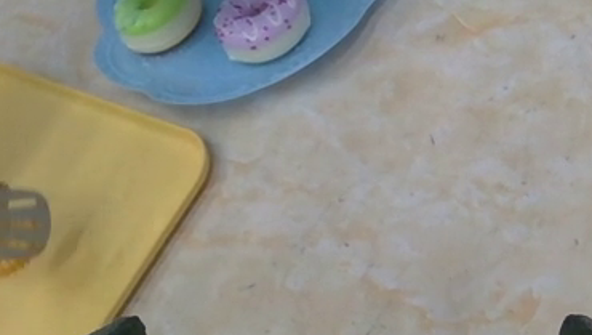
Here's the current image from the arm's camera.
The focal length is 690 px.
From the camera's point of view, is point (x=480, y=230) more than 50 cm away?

no

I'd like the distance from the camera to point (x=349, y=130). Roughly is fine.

Maybe 46 cm.

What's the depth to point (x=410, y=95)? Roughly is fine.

Close to 46 cm.

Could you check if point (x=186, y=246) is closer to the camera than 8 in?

no

